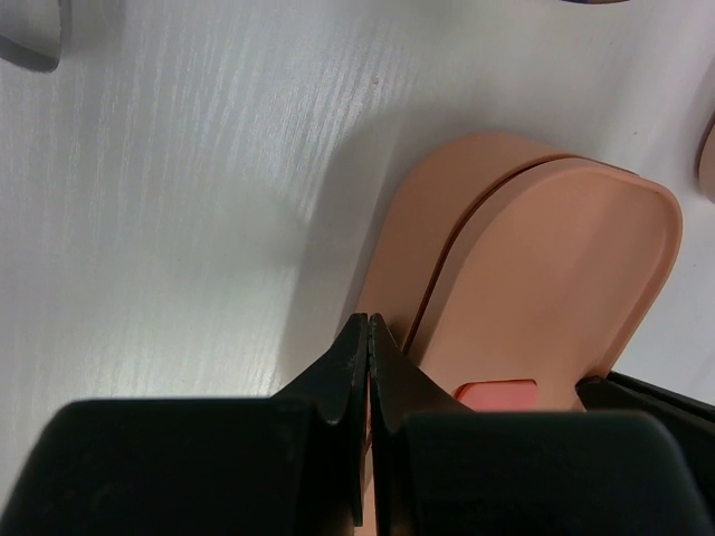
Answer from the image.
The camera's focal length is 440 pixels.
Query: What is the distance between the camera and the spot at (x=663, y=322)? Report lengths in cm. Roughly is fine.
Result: Along the camera's viewing axis, the spot at (x=663, y=322) is 30 cm out.
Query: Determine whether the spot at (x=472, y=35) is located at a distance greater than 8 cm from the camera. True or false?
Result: True.
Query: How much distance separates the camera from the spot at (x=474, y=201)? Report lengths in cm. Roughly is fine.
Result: In this image, the depth of the spot at (x=474, y=201) is roughly 13 cm.
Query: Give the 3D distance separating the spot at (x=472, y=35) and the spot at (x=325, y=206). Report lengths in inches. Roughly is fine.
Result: The segment joining the spot at (x=472, y=35) and the spot at (x=325, y=206) has a length of 3 in.
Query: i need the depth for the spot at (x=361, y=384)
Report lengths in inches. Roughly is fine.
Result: Looking through the camera, the spot at (x=361, y=384) is about 4 in away.
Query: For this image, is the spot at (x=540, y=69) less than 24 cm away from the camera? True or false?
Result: True.
